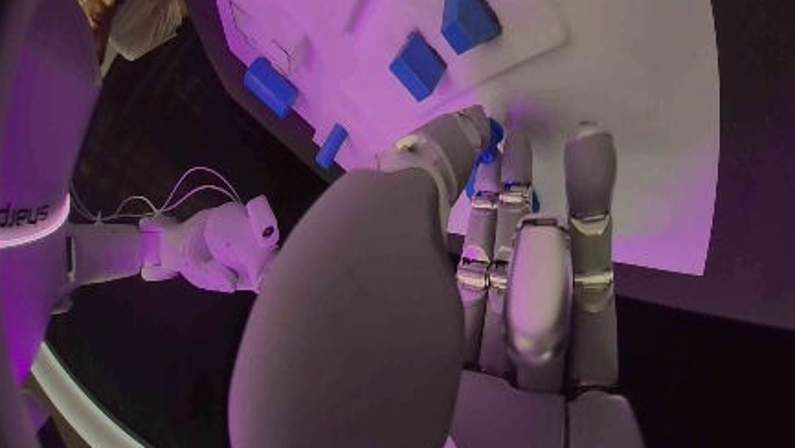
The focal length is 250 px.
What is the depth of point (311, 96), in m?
0.237
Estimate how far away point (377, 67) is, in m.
0.138
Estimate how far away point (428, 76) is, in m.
0.107
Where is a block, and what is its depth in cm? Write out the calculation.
Position in the image: (417, 67)
Endpoints: (402, 48), (435, 88)
Apparent size = sqrt((435 - 402)^2 + (88 - 48)^2) = 52 px
Physical size: about 2.1 cm
Distance = focal length * physical size / apparent size = 250 * 2.1 / 52 = 10.1 cm
